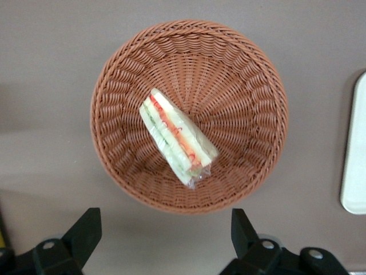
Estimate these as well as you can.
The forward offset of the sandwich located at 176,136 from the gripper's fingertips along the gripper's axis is 13.6 centimeters.
